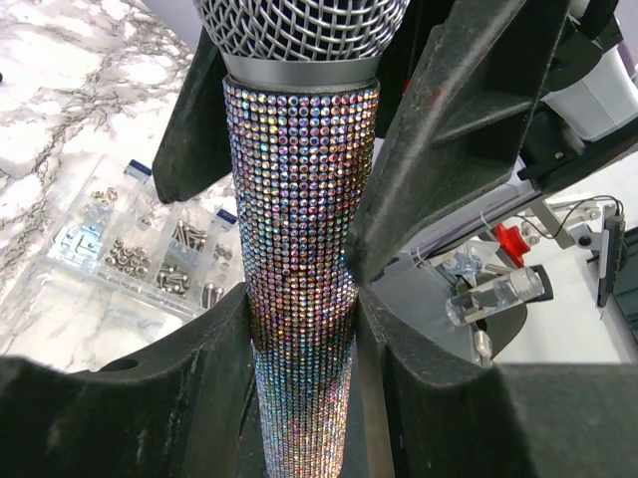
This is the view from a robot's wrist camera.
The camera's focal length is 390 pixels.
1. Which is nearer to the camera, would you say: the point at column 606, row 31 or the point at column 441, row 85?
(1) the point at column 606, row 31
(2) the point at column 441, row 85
2
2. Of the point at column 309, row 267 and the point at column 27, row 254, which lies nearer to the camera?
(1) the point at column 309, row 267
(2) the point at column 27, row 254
1
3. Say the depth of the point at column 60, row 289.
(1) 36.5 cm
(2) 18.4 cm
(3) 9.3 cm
1
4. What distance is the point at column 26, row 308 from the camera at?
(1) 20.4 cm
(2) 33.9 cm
2
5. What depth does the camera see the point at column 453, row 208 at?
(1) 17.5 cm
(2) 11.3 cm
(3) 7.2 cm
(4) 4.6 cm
2
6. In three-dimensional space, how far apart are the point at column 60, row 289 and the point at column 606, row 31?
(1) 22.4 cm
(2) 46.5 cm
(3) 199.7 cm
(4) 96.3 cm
2
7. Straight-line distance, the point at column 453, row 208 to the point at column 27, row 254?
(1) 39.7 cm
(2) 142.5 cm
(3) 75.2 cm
1
